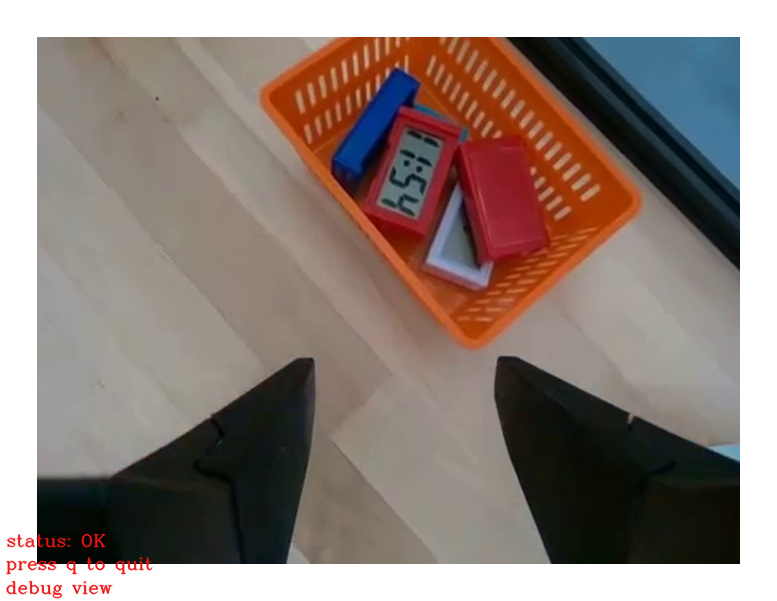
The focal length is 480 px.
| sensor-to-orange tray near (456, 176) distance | 26 centimetres |
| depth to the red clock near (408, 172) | 24 centimetres |
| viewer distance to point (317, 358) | 25 centimetres |
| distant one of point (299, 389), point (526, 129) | Point (526, 129) |
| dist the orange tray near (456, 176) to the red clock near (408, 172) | 4 centimetres |
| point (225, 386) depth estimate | 24 centimetres |
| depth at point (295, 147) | 21 centimetres |
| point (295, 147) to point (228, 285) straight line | 9 centimetres |
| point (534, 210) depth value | 24 centimetres |
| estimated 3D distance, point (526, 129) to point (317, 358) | 16 centimetres |
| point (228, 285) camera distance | 25 centimetres |
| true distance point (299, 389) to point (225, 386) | 17 centimetres |
